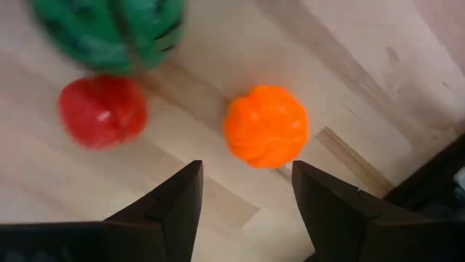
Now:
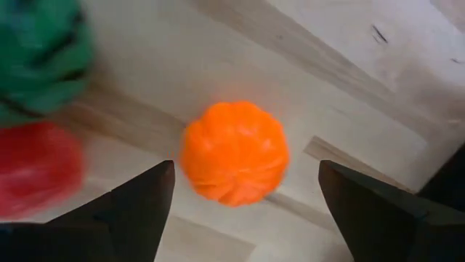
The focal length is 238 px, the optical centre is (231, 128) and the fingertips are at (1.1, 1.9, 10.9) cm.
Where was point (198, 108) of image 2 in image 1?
[241, 88]
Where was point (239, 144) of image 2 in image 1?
[276, 119]
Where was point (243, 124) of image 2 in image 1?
[280, 104]
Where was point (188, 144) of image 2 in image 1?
[234, 113]
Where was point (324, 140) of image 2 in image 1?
[332, 131]
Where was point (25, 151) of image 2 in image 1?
[118, 97]
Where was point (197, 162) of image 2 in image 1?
[241, 128]
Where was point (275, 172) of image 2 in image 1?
[296, 147]
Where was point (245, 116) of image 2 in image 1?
[282, 99]
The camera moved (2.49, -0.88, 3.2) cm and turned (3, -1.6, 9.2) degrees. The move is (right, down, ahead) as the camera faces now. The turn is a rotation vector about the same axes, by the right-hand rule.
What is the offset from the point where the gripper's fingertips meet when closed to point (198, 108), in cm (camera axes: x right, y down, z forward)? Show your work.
In image 1: (241, 88)
Lens distortion: small
With the camera's turn undone = (241, 88) rotated by (-3, 1.6, -9.2) degrees = (242, 99)
Parallax in x = 242 - 198 = 44 px
Pixels from centre = 242 - 231 = 11 px
Depth = (focal length * move right - pixels from centre * move ahead) / parallax = (238 * 2.49 - 11 * 3.2) / 44 = (592.62 - 35.2) / 44 = 557.42 / 44 = 12.7 cm
Right of the camera = (x - centre x) * depth / focal length = (198 - 231) * 12.7 / 238 = -1.8 cm
Down from the camera = (y - centre y) * depth / focal length = (108 - 128) * 12.7 / 238 = -1.1 cm
From the fingertips = (right, down, depth) - fingertips = (-1.8, -1.1, 12.7) - (1.1, 1.9, 10.9) = (-2.9, -3.0, 1.8) cm
Between the fingers? no
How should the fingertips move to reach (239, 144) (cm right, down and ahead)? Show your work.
In image 1: (276, 119)
Lens distortion: small
With the camera's turn undone = (276, 119) rotated by (-3, 1.6, -9.2) degrees = (282, 124)
Parallax in x = 282 - 239 = 43 px
Pixels from centre = 282 - 231 = 51 px
Depth = (focal length * move right - pixels from centre * move ahead) / parallax = (238 * 2.49 - 51 * 3.2) / 43 = (592.62 - 163.2) / 43 = 429.42 / 43 = 10.0 cm
Right of the camera = (x - centre x) * depth / focal length = (239 - 231) * 10.0 / 238 = 0.3 cm
Down from the camera = (y - centre y) * depth / focal length = (144 - 128) * 10.0 / 238 = 0.7 cm
From the fingertips = (right, down, depth) - fingertips = (0.3, 0.7, 10.0) - (1.1, 1.9, 10.9) = (-0.8, -1.2, -0.9) cm
Between the fingers? maybe
